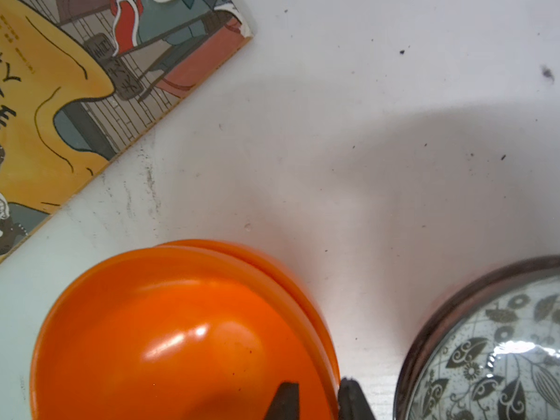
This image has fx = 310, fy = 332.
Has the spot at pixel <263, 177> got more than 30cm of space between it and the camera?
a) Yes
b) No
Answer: b
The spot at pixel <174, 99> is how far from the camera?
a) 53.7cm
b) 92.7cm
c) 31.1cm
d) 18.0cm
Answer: d
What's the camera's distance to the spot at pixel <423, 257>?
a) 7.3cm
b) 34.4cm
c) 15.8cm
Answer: c
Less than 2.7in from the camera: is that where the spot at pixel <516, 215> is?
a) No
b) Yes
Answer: a
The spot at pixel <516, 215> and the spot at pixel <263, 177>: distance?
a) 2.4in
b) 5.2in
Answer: b
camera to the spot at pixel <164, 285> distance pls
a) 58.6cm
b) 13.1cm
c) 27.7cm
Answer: b
